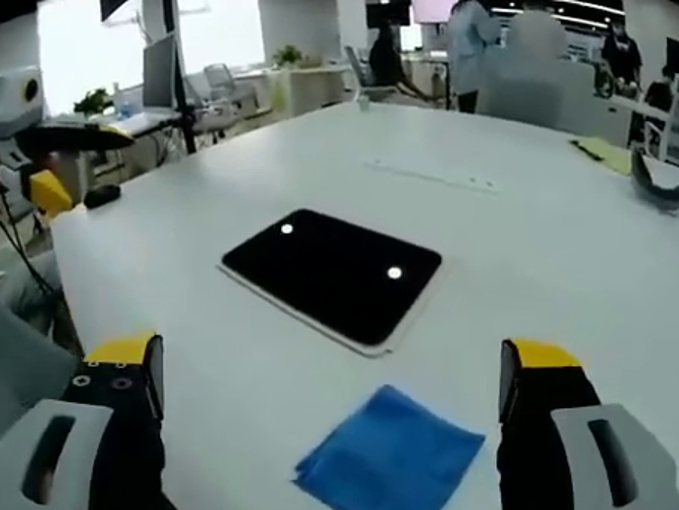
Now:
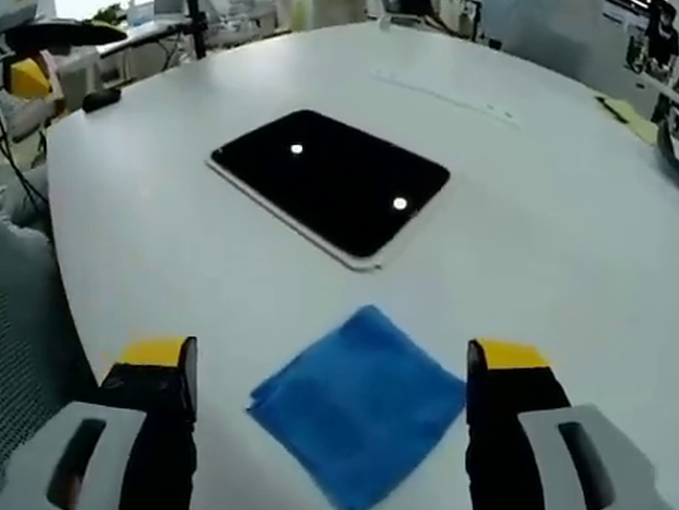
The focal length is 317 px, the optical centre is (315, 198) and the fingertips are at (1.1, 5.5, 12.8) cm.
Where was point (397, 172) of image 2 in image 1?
[394, 261]
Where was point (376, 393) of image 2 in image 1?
[403, 454]
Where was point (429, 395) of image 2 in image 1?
[448, 449]
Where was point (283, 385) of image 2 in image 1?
[323, 457]
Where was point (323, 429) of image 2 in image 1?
[362, 487]
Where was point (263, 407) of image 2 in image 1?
[308, 477]
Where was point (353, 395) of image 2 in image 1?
[384, 457]
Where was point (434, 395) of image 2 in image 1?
[452, 448]
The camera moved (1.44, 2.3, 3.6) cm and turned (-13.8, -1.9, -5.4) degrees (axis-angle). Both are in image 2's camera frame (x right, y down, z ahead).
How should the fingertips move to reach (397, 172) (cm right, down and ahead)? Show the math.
In image 1: (394, 261)
Lens distortion: too large to triangulate
Depth: about 31.3 cm
Right of the camera: about 8.3 cm
Down from the camera: about -2.7 cm
From the fingertips = (right, down, depth) - fingertips = (8.3, -2.7, 31.3) - (1.1, 5.5, 12.8) = (7.2, -8.2, 18.5) cm
Between the fingers? no
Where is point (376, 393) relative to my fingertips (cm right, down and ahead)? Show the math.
In image 1: (403, 454)
Lens distortion: too large to triangulate
Depth: about 14.7 cm
Right of the camera: about 3.3 cm
Down from the camera: about 10.7 cm
From the fingertips = (right, down, depth) - fingertips = (3.3, 10.7, 14.7) - (1.1, 5.5, 12.8) = (2.2, 5.2, 1.9) cm
Between the fingers? no
